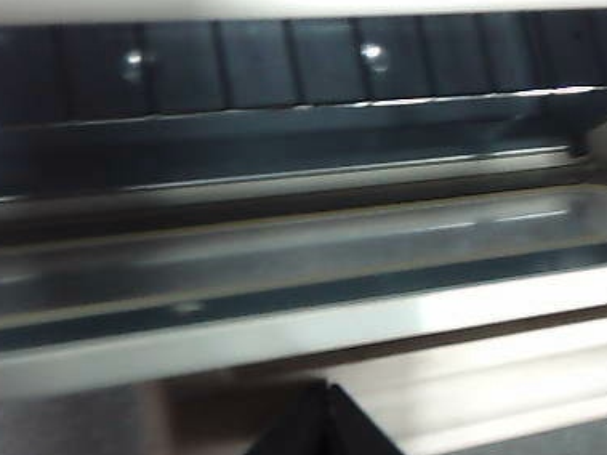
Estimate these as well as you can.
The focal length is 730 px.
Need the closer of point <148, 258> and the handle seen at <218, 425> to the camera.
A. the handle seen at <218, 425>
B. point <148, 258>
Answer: A. the handle seen at <218, 425>
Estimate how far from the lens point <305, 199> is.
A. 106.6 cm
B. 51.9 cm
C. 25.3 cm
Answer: C. 25.3 cm
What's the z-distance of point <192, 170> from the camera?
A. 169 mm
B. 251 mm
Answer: B. 251 mm
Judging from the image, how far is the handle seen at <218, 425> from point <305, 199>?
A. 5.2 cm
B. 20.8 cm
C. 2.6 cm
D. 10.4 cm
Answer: D. 10.4 cm
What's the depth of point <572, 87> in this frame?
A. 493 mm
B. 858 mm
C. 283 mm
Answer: C. 283 mm
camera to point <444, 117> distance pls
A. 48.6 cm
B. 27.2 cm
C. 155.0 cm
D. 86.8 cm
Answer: B. 27.2 cm
